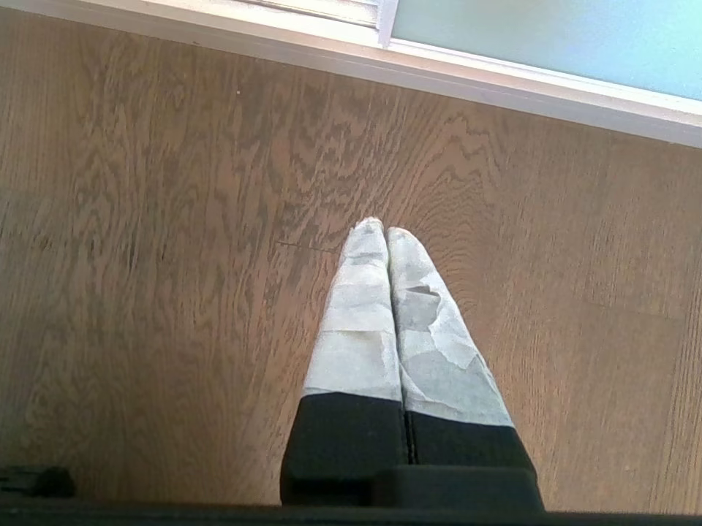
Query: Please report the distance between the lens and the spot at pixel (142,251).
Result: 0.588 m
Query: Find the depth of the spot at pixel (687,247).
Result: 0.632 m
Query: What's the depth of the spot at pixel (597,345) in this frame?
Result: 0.624 m
